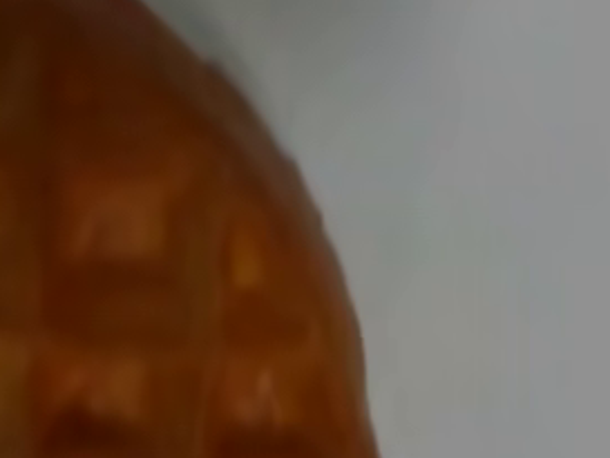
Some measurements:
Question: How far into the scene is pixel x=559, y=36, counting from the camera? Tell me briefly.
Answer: Pixel x=559, y=36 lies at roughly 20.8 cm from the camera.

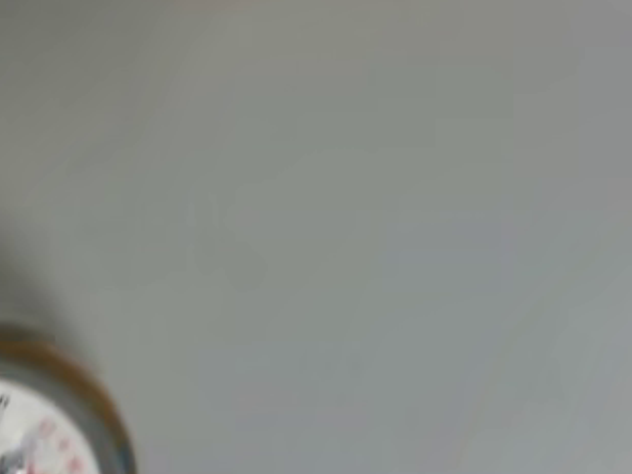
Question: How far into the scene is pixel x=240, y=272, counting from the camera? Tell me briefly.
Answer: Pixel x=240, y=272 lies at roughly 32.7 cm from the camera.

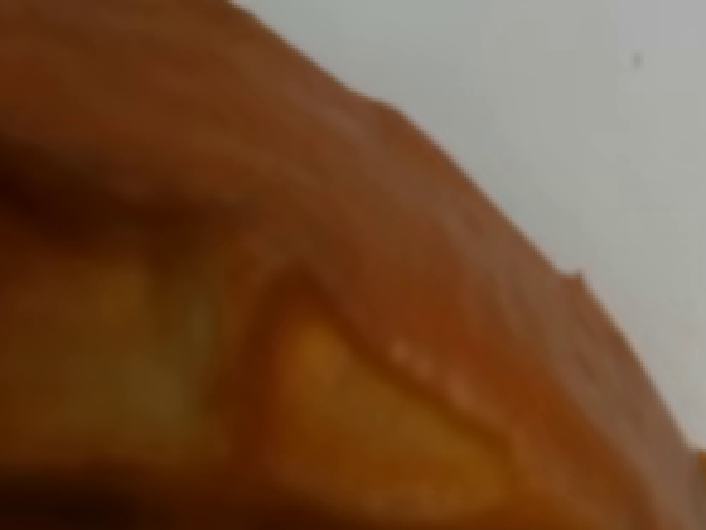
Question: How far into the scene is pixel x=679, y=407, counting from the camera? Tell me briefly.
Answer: Pixel x=679, y=407 lies at roughly 20.8 cm from the camera.

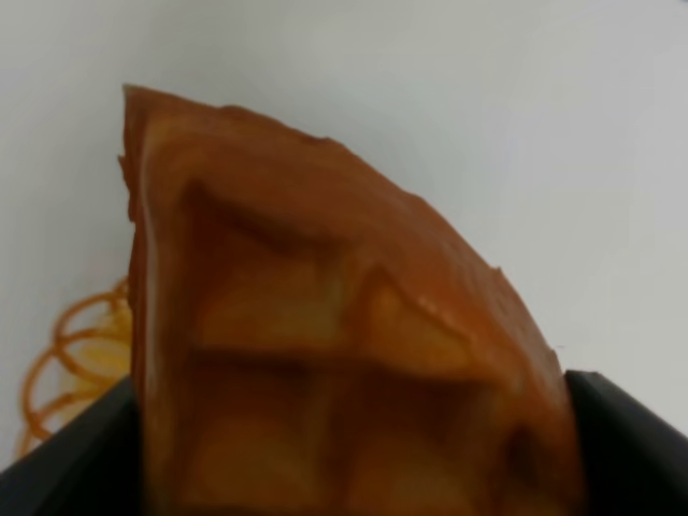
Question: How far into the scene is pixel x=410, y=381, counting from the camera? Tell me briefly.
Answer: Pixel x=410, y=381 lies at roughly 8.7 cm from the camera.

